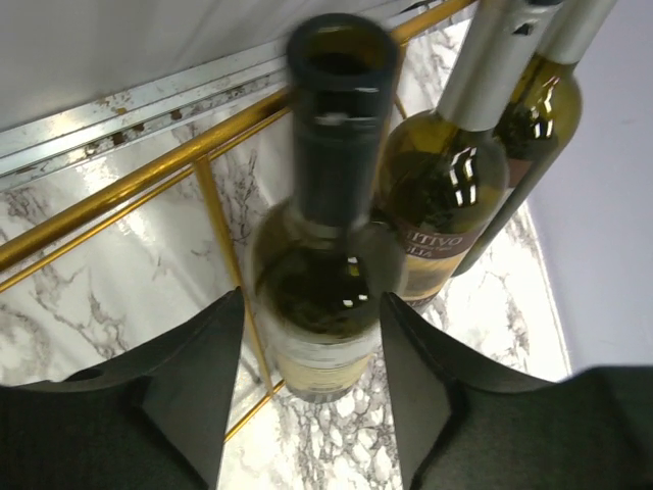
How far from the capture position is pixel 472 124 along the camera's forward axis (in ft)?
0.590

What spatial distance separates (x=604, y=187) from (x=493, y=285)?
168 mm

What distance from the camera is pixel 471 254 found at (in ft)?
1.174

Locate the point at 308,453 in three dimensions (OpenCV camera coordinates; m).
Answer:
(-0.020, 0.191, 0.374)

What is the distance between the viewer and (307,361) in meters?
0.200

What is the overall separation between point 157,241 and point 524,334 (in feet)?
1.590

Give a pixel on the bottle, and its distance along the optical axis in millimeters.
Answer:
[327, 285], 161 millimeters

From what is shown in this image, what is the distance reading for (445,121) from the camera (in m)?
0.188

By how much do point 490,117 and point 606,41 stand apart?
0.323 metres

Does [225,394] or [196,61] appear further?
[196,61]

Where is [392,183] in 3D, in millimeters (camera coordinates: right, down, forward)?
(33, -36, 214)

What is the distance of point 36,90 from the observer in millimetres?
217

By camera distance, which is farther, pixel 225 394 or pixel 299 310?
pixel 299 310

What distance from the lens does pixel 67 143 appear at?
0.272 metres

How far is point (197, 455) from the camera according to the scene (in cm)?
9.6

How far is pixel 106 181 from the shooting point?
0.903ft

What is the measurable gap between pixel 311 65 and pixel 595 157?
1.552 feet
